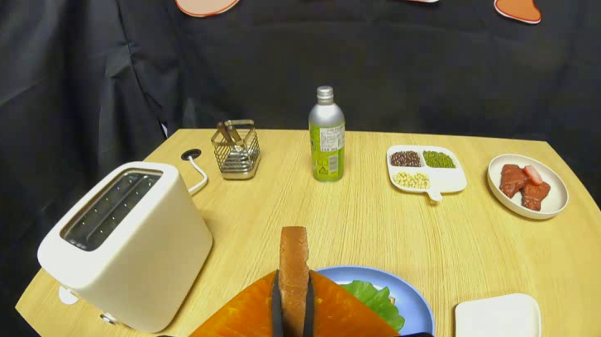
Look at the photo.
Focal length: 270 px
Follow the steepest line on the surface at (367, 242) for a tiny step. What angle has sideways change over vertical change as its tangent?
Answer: 90°
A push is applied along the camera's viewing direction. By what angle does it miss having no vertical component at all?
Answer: 36°
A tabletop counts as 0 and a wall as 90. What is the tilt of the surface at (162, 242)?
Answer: 90°
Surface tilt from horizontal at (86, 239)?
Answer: 9°
